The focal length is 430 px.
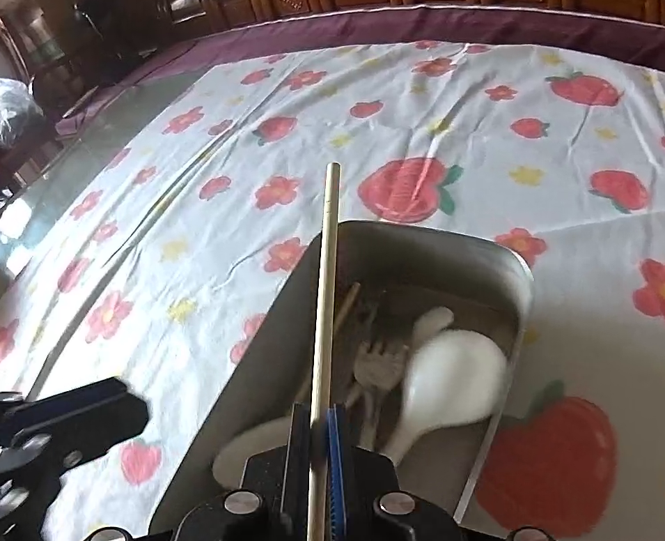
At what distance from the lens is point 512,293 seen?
0.690 ft

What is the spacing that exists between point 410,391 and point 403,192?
7.04 inches

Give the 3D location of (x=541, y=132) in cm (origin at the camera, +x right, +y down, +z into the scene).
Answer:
(18.5, -12.6, 33.7)

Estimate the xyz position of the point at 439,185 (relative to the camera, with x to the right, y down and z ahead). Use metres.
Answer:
(0.083, -0.067, 0.325)

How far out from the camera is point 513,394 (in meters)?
0.21

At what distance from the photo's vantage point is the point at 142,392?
0.27m

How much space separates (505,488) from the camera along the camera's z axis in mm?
176

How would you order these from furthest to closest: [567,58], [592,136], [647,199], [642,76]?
1. [567,58]
2. [642,76]
3. [592,136]
4. [647,199]

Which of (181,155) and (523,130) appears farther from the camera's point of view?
(181,155)

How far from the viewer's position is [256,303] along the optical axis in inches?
11.69

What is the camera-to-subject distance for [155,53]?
1.45m

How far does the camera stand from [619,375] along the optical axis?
19.2 centimetres

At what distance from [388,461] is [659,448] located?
0.572ft

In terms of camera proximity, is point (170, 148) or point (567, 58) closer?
point (567, 58)

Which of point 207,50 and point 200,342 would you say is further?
point 207,50

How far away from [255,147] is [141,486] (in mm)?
345

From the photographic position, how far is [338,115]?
438mm

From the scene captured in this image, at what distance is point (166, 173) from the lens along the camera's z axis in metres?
0.47

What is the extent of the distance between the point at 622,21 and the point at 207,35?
4.530 ft

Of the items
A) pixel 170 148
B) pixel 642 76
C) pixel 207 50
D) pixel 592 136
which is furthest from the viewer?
pixel 207 50

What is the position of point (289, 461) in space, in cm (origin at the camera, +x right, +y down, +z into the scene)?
(-1.0, 4.4, 9.2)

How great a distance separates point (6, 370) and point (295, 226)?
0.33 meters

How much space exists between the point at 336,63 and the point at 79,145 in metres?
0.51
